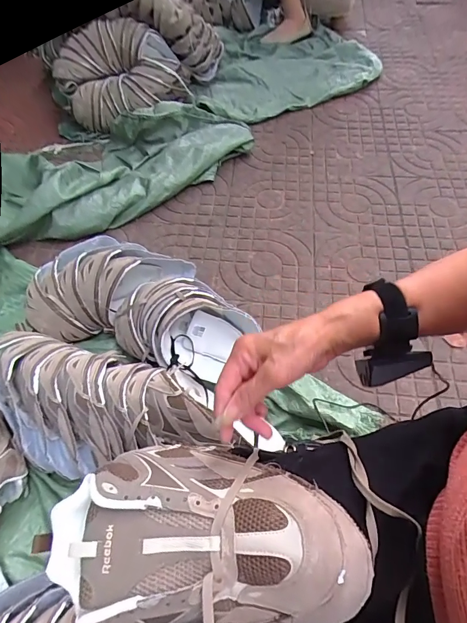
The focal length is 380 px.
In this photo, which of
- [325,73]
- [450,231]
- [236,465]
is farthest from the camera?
[325,73]

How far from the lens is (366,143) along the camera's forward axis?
1.207m

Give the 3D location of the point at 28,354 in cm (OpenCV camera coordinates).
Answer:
(-35.9, 7.4, 65.7)

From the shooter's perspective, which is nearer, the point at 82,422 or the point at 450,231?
the point at 82,422

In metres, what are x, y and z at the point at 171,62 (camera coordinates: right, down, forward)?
(-0.175, -0.708, 1.069)

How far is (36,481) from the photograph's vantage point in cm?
66.1

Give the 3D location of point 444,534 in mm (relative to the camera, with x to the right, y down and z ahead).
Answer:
(153, 161, 272)

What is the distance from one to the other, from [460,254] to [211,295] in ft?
1.543

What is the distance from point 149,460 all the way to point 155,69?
3.522ft

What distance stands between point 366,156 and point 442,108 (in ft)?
1.294

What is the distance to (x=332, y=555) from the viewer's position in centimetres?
29.0

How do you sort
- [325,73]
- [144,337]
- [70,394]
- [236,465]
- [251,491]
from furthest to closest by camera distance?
1. [325,73]
2. [144,337]
3. [70,394]
4. [236,465]
5. [251,491]

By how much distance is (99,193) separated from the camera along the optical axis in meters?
0.971

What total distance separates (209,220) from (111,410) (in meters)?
0.595

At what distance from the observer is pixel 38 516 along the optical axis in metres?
0.638

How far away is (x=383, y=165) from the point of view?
116.0cm

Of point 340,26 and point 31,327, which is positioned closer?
point 31,327

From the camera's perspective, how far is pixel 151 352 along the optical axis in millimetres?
751

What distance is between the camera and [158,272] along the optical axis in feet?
2.778

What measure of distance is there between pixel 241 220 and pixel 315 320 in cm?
73.6

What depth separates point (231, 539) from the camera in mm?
307

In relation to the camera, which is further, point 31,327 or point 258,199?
point 258,199

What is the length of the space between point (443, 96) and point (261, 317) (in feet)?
3.705
